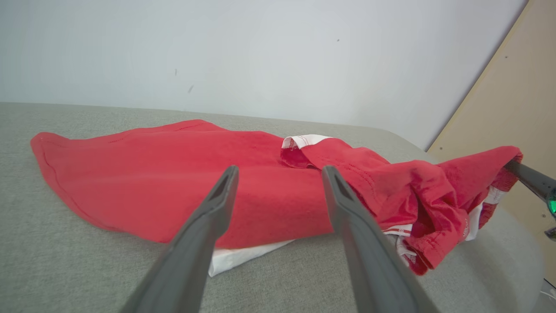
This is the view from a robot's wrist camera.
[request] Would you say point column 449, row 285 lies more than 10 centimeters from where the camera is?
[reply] Yes
